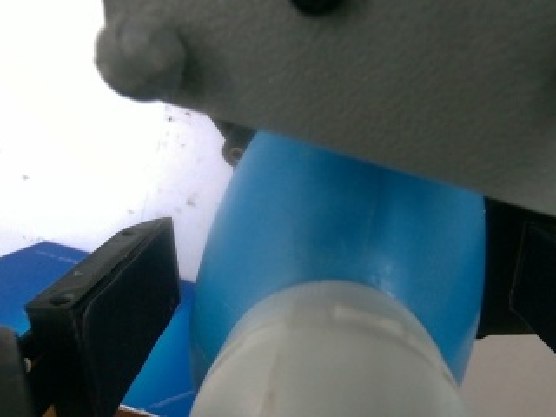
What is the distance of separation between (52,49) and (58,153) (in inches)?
3.53

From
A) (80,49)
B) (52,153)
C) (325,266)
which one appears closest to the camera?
(325,266)

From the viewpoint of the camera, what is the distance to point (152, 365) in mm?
247

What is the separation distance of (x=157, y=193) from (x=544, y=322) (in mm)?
326

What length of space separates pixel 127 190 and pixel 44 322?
312mm

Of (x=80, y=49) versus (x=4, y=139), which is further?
(x=4, y=139)

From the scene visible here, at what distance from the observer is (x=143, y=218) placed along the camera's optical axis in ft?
1.195

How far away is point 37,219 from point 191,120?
0.591 ft

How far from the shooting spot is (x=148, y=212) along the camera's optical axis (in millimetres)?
362

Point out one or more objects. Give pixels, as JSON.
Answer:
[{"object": "white cap", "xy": [329, 365]}]

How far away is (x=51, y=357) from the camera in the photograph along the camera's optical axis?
6.7 centimetres

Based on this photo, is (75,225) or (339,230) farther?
(75,225)

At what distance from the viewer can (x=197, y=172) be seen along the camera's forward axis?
1.143 ft

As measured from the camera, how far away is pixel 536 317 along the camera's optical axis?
0.086 meters

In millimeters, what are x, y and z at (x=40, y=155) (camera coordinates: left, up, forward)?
(216, 49, 361)

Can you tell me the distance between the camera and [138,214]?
0.364 metres

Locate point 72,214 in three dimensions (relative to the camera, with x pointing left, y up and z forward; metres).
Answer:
(0.194, -0.006, 0.370)

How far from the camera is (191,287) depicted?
360mm
